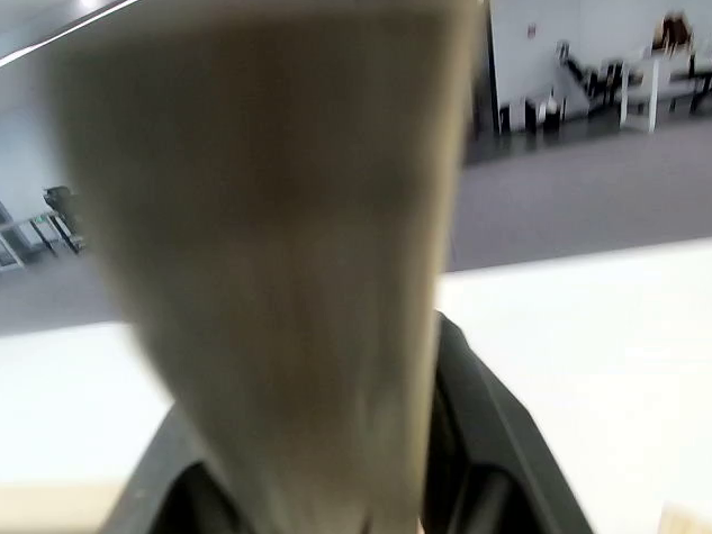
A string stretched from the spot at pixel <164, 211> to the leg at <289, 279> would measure 1.8 cm.
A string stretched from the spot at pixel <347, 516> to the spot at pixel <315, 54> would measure 7.2 cm.
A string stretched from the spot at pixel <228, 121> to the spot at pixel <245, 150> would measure 0.3 cm.
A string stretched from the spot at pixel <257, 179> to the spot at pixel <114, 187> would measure 1.7 cm.
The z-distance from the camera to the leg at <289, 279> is 4.8 cm.
